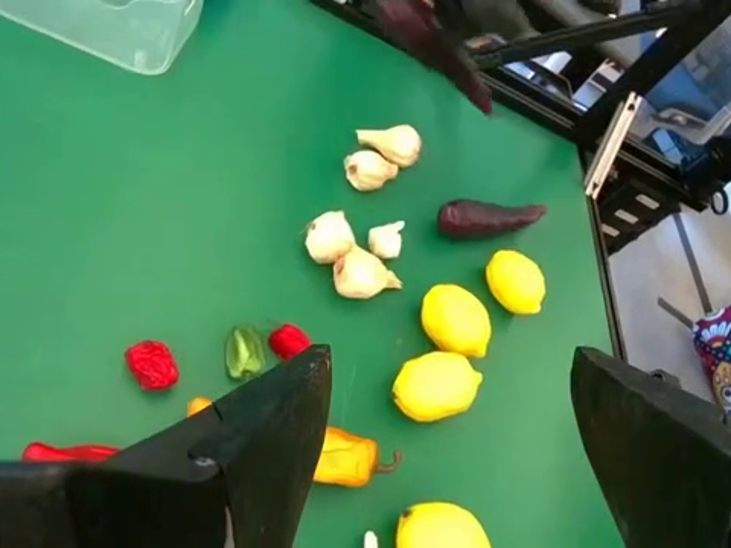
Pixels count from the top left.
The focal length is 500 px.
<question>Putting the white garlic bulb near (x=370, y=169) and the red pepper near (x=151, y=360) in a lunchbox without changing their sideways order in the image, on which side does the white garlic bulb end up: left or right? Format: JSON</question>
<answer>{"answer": "right"}</answer>
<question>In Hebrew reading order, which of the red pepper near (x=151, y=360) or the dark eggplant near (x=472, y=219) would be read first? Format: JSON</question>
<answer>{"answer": "the dark eggplant"}</answer>
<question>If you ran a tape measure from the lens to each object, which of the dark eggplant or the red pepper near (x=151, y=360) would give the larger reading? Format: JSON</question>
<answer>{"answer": "the dark eggplant"}</answer>
